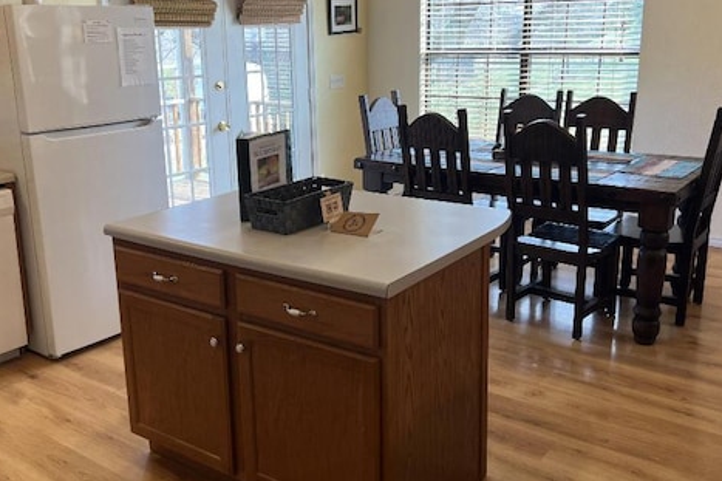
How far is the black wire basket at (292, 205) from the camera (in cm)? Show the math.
Opposite edges: (246, 219), (352, 188)
Actual size ≈ 33.4 cm
Size in pixels = √((352 - 246)² + (219 - 188)²) = 110 px
Focal length ≈ 730 px
Depth = focal length · actual size / size in pixels = 730 · 33.4 / 110 = 221.7 cm
